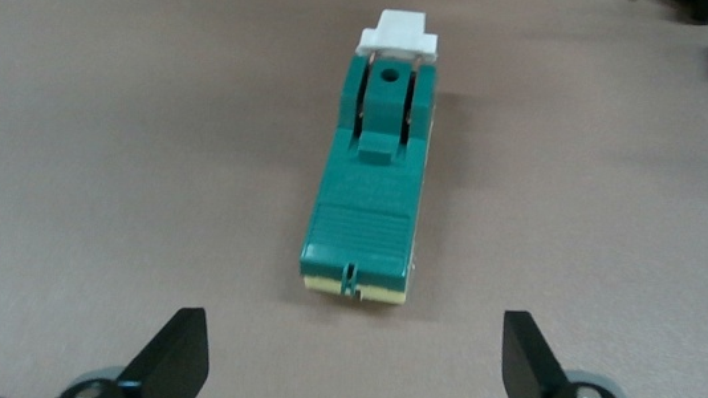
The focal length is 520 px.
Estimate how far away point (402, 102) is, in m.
0.229
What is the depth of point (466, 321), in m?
0.217
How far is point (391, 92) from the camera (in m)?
0.233
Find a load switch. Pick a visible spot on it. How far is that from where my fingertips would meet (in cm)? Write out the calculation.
Where the fingertips would meet: pixel (355, 340), depth ≈ 16.4 cm
Load switch: pixel (371, 179), depth ≈ 22.3 cm
Ahead = object depth − fingertip depth = 22.3 − 16.4 = 5.9 cm
Right of the fingertips ≈ 0.4 cm
Down from the fingertips ≈ -4.8 cm
Distance = √(ahead² + right² + down²) = √(5.9² + 0.4² + (-4.8)²) = 7.6 cm
